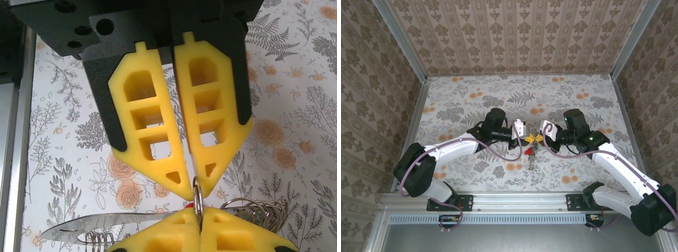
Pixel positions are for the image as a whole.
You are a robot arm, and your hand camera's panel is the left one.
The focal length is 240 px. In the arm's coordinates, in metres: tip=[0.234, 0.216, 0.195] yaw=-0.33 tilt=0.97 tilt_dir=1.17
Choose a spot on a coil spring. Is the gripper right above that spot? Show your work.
Coil spring: at (97, 244)
Spot straight below the gripper: (183, 250)
Error right in the picture ≈ -0.089 m
Error up in the picture ≈ 0.007 m
Picture right, in the arm's axes = (cos(yaw), sin(yaw)) = (cos(-0.33), sin(-0.33)) = (0.946, -0.324)
Picture up, in the arm's axes = (-sin(yaw), cos(yaw)) = (0.324, 0.946)
Move = error right * picture right + error up * picture up = -0.089 * (0.946, -0.324) + 0.007 * (0.324, 0.946) = (-0.082, 0.035) m
New position = tip + move = (0.234, 0.216) + (-0.082, 0.035) = (0.152, 0.251) m
Length of the move = sqrt((-0.082)^2 + 0.035^2) = 0.089 m
Lined up (within 0.02 m)? 0.089 >= 0.02, so no
